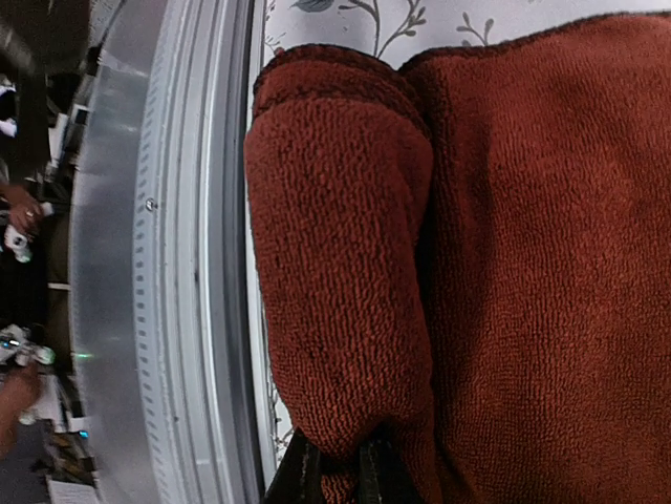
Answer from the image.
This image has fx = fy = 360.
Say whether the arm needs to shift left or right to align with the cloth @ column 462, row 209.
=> Right
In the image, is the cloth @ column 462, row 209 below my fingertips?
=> No
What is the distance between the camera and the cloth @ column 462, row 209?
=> 87 millimetres
